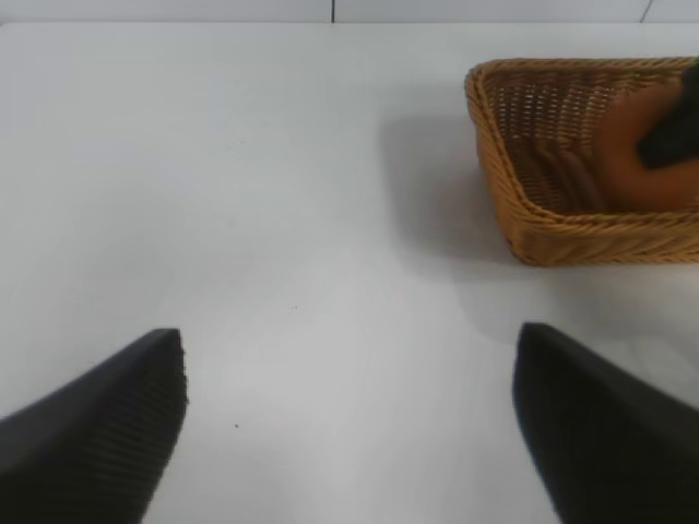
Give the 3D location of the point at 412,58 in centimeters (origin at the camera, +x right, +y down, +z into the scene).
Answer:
(6.3, -21.2, 63.5)

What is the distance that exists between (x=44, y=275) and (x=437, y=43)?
47.8 centimetres

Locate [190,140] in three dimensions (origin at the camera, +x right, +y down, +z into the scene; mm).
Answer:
(-156, -101, 531)

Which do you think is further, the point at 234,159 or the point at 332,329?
the point at 234,159

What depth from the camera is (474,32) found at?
67.9 centimetres

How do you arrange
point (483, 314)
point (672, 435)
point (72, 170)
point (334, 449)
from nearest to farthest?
point (672, 435) < point (334, 449) < point (483, 314) < point (72, 170)

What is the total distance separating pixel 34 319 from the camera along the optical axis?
1.305ft

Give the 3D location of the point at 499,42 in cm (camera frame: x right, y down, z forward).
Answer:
(16.9, -24.2, 66.8)

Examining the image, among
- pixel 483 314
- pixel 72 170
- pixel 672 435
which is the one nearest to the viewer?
pixel 672 435

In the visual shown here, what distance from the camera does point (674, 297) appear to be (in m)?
0.433

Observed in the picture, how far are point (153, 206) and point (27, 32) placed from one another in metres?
0.324

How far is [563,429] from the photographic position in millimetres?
102

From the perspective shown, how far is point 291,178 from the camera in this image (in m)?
0.505

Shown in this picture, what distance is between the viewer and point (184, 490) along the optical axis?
12.73 inches

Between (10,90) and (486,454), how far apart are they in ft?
1.815

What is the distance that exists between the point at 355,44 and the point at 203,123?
0.691 ft

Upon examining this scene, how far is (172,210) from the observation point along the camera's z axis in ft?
1.552

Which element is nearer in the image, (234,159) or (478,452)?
(478,452)

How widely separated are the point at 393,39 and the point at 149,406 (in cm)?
62.1

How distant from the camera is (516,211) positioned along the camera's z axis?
376 mm

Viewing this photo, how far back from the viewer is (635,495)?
7.8cm

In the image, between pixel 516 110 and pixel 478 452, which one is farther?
pixel 516 110

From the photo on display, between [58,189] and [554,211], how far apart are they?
0.420 metres
